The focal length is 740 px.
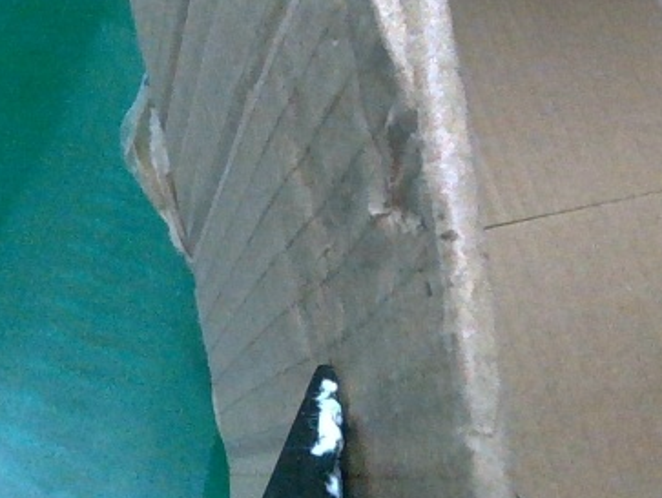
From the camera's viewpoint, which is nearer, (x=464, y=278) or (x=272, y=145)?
(x=464, y=278)

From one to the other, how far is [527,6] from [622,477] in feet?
0.652

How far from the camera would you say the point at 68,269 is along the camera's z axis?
391mm

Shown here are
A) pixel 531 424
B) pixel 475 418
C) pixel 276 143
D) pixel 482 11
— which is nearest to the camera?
pixel 475 418

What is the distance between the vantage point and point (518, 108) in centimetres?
30.4

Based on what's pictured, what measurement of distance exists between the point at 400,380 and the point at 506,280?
0.211 meters

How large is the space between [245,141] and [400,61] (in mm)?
52

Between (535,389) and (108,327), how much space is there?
0.223 meters

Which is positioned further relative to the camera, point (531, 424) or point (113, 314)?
point (113, 314)

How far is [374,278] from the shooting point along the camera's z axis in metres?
0.082

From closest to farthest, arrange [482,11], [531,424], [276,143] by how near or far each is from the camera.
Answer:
[276,143]
[531,424]
[482,11]

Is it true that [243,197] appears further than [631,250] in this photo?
No

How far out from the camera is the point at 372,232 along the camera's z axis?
0.266ft

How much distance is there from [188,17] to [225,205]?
0.036 metres

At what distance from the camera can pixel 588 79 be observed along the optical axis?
1.049 ft

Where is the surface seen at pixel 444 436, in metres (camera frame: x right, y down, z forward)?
(0.010, 0.017, 0.066)

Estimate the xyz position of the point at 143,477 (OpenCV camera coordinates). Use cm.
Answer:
(-9.1, 11.0, 35.4)

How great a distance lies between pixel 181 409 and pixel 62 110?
0.205 m

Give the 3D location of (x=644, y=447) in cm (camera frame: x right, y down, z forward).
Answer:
(10.9, 7.0, 26.3)

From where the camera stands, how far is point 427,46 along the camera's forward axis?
0.231ft

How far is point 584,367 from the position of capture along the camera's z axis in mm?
266

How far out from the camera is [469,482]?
63 mm

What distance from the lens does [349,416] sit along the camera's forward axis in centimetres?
8.9
